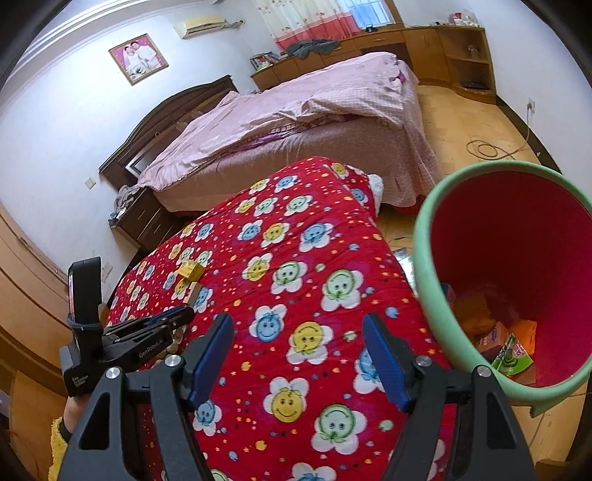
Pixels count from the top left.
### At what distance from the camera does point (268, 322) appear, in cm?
20.0 cm

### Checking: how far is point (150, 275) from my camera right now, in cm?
38.0 cm

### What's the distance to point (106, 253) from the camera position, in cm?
152.2 cm

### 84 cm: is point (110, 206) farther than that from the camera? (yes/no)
yes

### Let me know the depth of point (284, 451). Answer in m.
0.121 m

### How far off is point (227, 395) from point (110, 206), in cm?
218.9 cm

